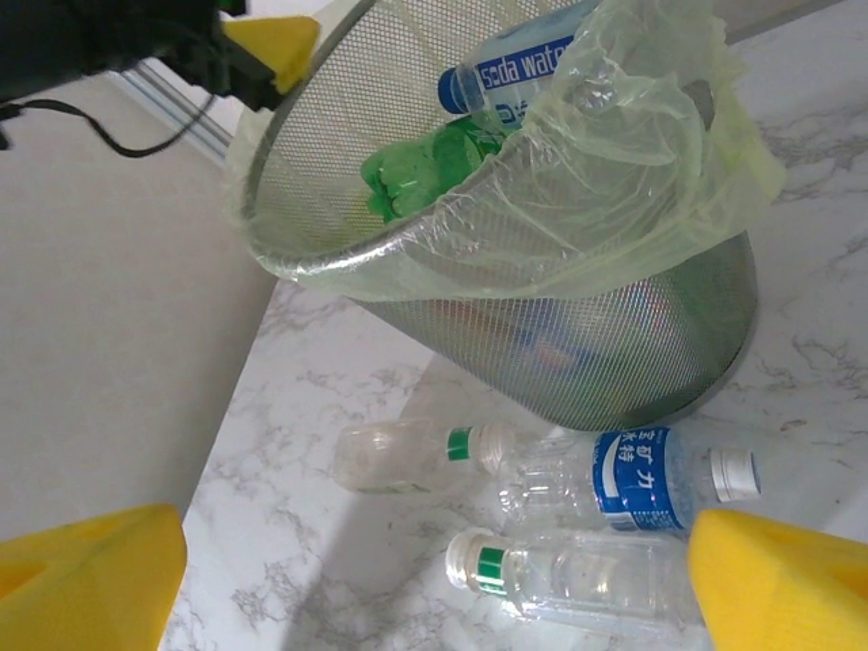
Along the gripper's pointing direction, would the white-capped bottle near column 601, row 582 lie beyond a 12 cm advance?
Yes.
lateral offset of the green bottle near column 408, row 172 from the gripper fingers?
Left by 0.8 in.
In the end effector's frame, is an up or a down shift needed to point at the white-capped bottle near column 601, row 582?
Down.
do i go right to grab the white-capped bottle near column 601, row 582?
Yes.
